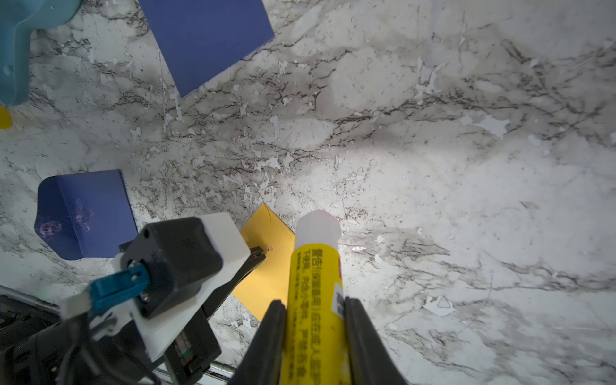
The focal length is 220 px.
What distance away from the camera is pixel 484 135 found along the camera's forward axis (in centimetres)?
16.6

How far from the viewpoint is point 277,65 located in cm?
18.8

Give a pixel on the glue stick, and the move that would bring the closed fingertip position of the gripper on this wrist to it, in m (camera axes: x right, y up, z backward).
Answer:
(313,283), offset (0.001, 0.021, 0.021)

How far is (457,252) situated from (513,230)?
0.044 metres

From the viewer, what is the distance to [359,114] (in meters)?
0.182

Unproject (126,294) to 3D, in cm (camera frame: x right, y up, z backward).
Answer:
(-7.4, -3.9, -8.7)

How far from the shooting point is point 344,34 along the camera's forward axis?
0.172 meters

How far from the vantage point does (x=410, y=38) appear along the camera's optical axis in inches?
6.41

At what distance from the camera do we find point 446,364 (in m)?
0.216

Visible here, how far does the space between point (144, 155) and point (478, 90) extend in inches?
12.76

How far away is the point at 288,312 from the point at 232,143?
0.179m

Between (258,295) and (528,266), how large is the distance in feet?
0.844

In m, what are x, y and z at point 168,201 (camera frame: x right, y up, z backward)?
(-0.163, -0.011, -0.248)

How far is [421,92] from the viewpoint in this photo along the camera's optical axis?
0.554 feet

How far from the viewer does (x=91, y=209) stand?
0.280 m

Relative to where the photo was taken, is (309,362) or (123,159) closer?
(309,362)

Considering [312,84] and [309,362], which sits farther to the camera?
[312,84]
